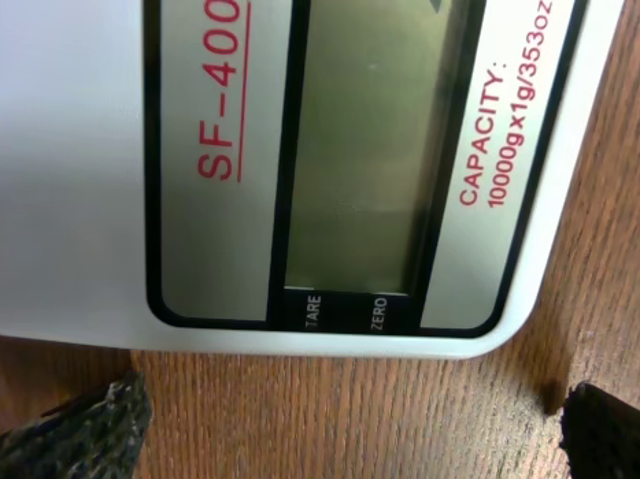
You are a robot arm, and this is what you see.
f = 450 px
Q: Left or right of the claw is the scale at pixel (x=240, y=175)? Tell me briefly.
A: Horizontally, the scale at pixel (x=240, y=175) is offset from the gripper to the left.
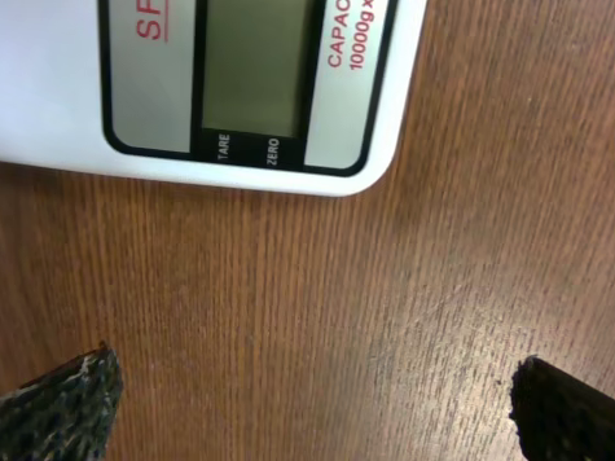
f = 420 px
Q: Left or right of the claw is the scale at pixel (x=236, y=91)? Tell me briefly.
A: Horizontally, the scale at pixel (x=236, y=91) is offset from the gripper to the left.
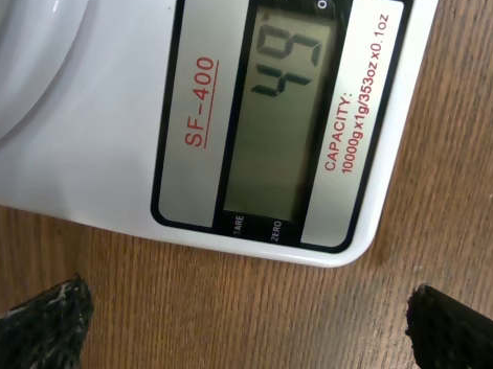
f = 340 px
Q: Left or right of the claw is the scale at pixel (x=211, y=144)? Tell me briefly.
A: Horizontally, the scale at pixel (x=211, y=144) is offset from the gripper to the left.
